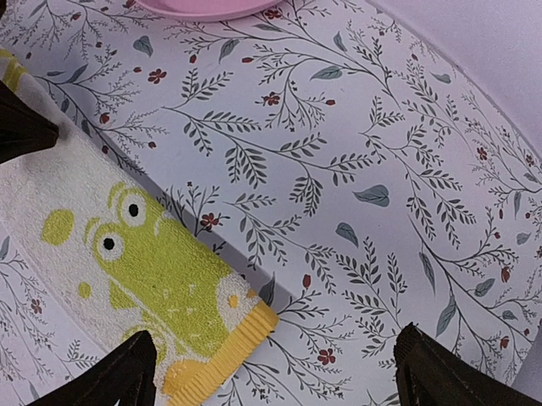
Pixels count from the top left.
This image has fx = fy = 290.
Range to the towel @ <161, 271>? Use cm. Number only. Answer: 19.2
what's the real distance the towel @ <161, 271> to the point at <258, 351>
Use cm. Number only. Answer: 9.3
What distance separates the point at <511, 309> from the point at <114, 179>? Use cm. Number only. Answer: 39.4
